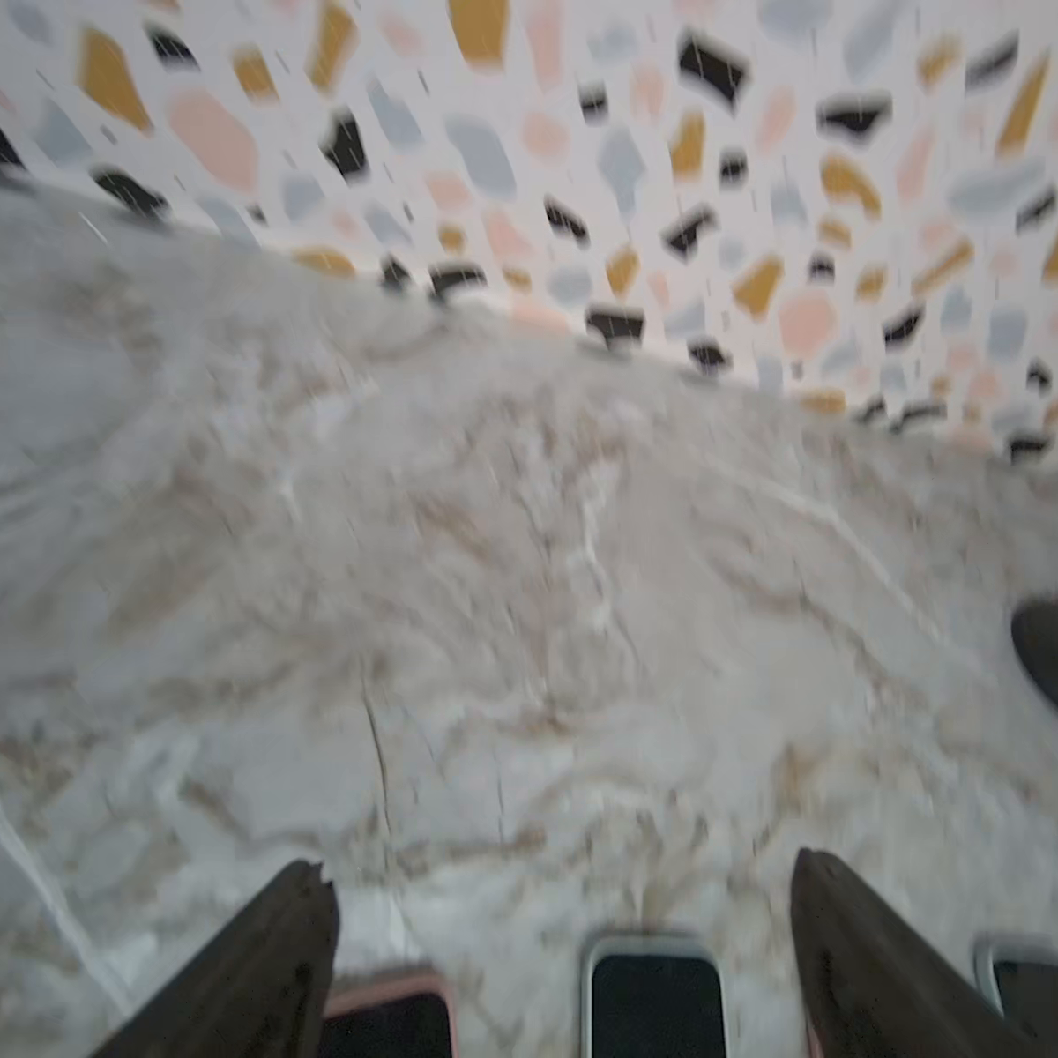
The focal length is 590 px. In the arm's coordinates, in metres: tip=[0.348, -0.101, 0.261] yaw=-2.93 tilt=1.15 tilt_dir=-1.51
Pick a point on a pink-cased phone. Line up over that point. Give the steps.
Pink-cased phone: pixel (384, 1017)
Going straight down, the gripper lands at: (394, 982)
Error right in the image ≈ -0.003 m
Error up in the image ≈ -0.012 m
Image right, in the arm's axes = (cos(yaw), sin(yaw)) = (cos(-2.93), sin(-2.93)) = (-0.978, -0.210)
Image up, in the arm's axes = (-sin(yaw), cos(yaw)) = (0.210, -0.978)
Move = error right · image right + error up · image up = -0.003 · (-0.978, -0.210) + (-0.012) · (0.210, -0.978) = (0.000, 0.012) m
Target = tip + move = (0.348, -0.101) + (0.000, 0.012) = (0.348, -0.089) m
Distance to move = √(0.000² + 0.012²) = 0.012 m
Lined up before the move (within 0.02 m)? 0.012 < 0.02, so yes
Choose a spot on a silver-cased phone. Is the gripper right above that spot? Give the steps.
Silver-cased phone: pixel (655, 998)
Going straight down, the gripper lands at: (394, 982)
Error right in the image ≈ 0.127 m
Error up in the image ≈ -0.004 m
Image right, in the arm's axes = (cos(yaw), sin(yaw)) = (cos(-2.93), sin(-2.93)) = (-0.978, -0.210)
Image up, in the arm's axes = (-sin(yaw), cos(yaw)) = (0.210, -0.978)
Move = error right · image right + error up · image up = 0.127 · (-0.978, -0.210) + (-0.004) · (0.210, -0.978) = (-0.125, -0.023) m
Target = tip + move = (0.348, -0.101) + (-0.125, -0.023) = (0.223, -0.124) m
Distance to move = √((-0.125)² + (-0.023)²) = 0.127 m
Lined up (within 0.02 m)? 0.127 ≥ 0.02, so no
